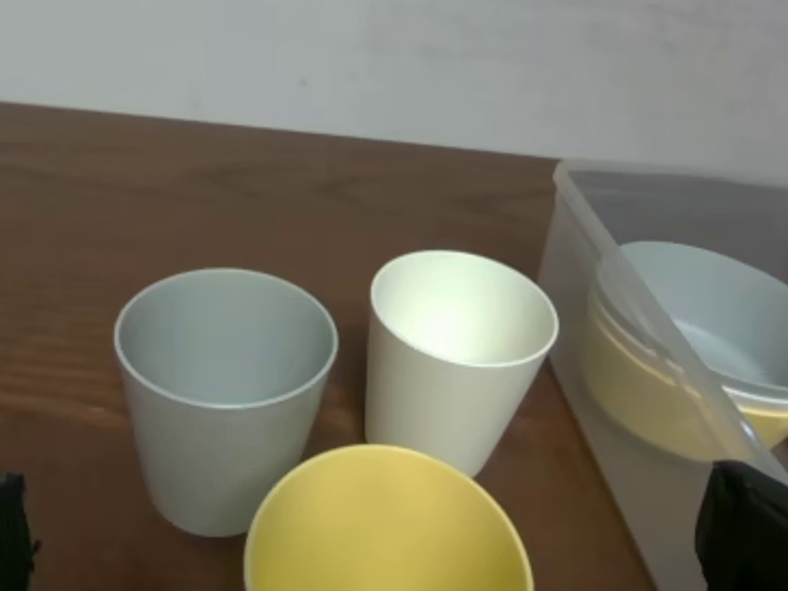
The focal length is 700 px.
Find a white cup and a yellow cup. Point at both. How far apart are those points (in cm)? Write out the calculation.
White cup: pixel (463, 322), depth ≈ 32.2 cm
Yellow cup: pixel (385, 557), depth ≈ 22.6 cm
Gap across the image ≈ 7.8 cm
Depth gap = 32.2 − 22.6 = 9.6 cm
Total distance = √(gap across the image² + depth gap²) = √(7.8² + 9.6²) = 12.4 cm
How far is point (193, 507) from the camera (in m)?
0.260
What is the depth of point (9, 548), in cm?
9.0
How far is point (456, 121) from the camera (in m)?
0.603
